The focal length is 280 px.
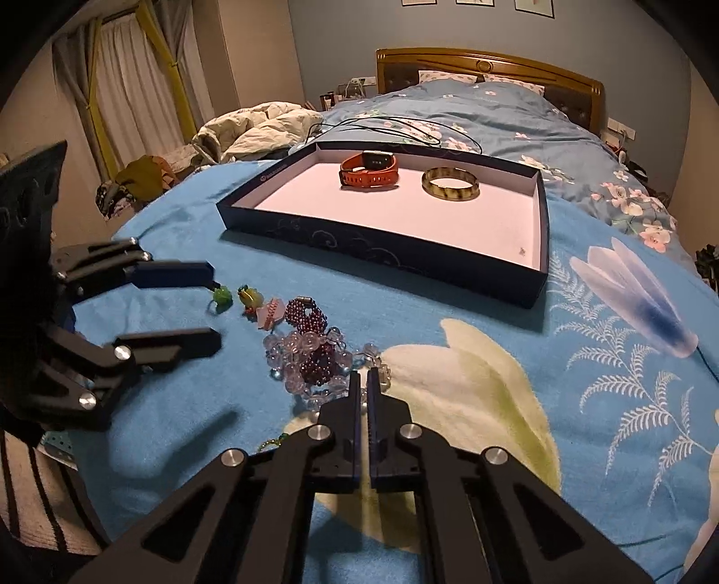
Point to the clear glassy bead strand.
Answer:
(310, 354)

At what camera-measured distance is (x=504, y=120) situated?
818 millimetres

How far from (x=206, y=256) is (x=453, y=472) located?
0.270 meters

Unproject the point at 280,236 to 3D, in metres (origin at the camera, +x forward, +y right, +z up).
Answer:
(0.232, -0.072, 0.066)

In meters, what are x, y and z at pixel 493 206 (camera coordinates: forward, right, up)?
(0.234, 0.129, 0.103)

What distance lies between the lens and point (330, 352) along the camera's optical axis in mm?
140

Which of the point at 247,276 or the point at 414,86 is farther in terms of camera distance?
the point at 414,86

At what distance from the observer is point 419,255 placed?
0.172 metres

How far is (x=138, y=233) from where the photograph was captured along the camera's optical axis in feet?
1.030

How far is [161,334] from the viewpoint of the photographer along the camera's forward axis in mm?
102

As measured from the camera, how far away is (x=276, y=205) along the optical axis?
283 mm

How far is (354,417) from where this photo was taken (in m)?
0.091

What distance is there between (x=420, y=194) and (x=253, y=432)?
0.827 feet

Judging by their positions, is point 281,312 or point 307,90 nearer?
point 281,312

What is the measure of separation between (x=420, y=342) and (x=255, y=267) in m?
0.147

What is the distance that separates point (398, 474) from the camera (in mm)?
67

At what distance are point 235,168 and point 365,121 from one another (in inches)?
16.81

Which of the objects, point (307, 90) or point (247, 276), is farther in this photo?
point (307, 90)

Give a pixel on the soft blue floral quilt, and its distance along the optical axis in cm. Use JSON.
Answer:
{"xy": [449, 314], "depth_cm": 16.3}
